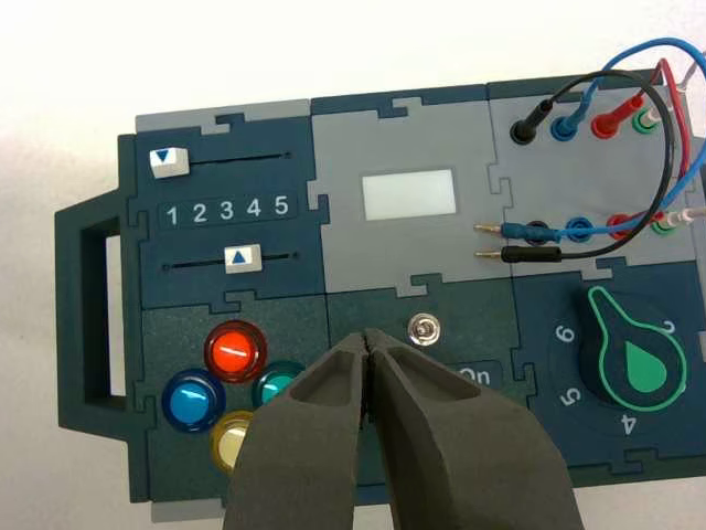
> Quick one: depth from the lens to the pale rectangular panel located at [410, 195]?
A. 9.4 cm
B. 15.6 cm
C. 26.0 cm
C. 26.0 cm
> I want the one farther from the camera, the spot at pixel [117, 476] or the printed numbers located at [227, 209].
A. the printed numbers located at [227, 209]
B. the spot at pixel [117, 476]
B. the spot at pixel [117, 476]
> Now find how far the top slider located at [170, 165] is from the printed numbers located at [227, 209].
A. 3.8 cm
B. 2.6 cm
A. 3.8 cm
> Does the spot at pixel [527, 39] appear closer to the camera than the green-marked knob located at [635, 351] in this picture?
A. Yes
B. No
B. No
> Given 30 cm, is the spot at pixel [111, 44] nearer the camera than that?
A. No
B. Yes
A. No
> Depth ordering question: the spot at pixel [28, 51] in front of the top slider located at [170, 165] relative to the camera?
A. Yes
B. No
B. No
